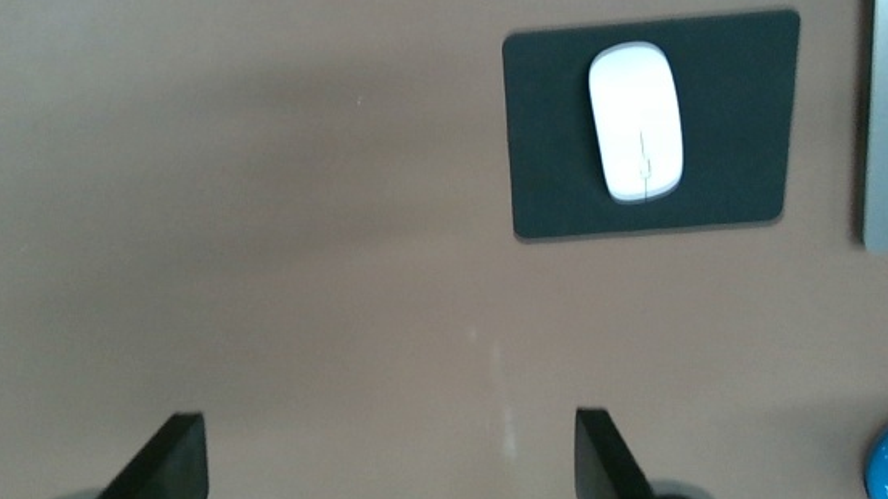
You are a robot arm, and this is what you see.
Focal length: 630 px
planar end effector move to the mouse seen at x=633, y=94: 5.9 in right, 4.0 in up
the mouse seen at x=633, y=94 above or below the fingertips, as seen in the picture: above
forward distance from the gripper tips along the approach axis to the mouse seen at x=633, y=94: 11.0 in
